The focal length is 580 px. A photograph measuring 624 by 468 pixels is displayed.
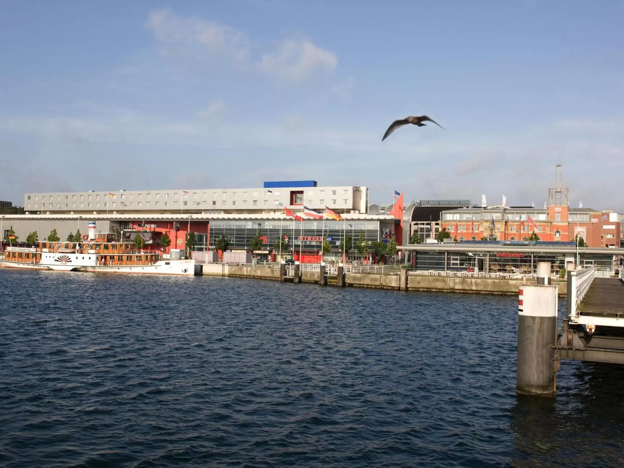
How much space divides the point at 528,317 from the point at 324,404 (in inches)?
328

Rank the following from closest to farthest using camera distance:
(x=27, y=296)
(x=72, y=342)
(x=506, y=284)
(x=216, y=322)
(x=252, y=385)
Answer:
1. (x=252, y=385)
2. (x=72, y=342)
3. (x=216, y=322)
4. (x=27, y=296)
5. (x=506, y=284)

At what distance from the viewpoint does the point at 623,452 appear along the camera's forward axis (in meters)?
17.8

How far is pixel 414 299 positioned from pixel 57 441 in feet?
164

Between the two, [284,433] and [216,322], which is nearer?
[284,433]

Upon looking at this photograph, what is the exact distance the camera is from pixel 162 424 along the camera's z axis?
19.6 meters

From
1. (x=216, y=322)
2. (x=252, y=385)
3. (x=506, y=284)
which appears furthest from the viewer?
(x=506, y=284)

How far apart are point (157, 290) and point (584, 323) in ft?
179

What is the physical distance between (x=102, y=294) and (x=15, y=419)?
43.3m

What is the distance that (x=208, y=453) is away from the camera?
17.2 metres

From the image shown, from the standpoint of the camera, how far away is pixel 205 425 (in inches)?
769

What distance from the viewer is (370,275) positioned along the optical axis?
7983 cm

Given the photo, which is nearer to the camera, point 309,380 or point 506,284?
point 309,380

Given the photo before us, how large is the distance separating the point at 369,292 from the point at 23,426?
186 feet

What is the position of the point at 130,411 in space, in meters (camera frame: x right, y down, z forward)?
(-6.55, 6.41, 20.86)

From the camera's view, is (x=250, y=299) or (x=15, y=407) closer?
(x=15, y=407)

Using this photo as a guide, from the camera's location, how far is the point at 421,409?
22.3m

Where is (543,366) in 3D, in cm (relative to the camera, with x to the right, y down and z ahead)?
(856, 489, 2158)

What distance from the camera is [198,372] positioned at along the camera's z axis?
26604 mm

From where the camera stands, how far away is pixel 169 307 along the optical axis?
5086 cm

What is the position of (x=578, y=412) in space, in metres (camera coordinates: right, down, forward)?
(9.88, 6.63, 21.65)

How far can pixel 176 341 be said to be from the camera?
112 feet

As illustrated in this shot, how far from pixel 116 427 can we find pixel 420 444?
994cm
